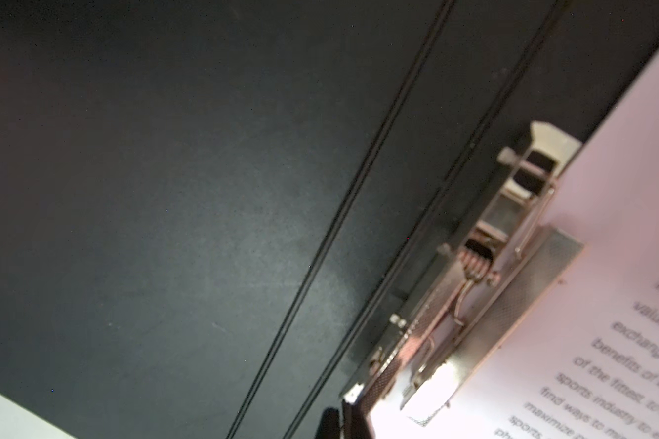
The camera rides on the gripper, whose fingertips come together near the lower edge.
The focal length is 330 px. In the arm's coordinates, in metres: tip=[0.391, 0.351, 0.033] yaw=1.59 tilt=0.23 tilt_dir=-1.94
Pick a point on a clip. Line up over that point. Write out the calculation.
Clip: pixel (477, 274)
Where the gripper would land: (347, 371)
Error right in the picture ≈ 0.034 m
Error up in the picture ≈ 0.041 m
Picture right, in the arm's axes = (cos(yaw), sin(yaw)) = (cos(1.59), sin(1.59)) = (-0.019, 1.000)
Picture up, in the arm's axes = (-sin(yaw), cos(yaw)) = (-1.000, -0.019)
Move = error right * picture right + error up * picture up = 0.034 * (-0.019, 1.000) + 0.041 * (-1.000, -0.019) = (-0.042, 0.033) m
Target = tip + move = (0.391, 0.351) + (-0.042, 0.033) = (0.349, 0.384) m
Length of the move = sqrt((-0.042)^2 + 0.033^2) = 0.053 m
Lined up already (within 0.02 m)? 0.053 >= 0.02, so no
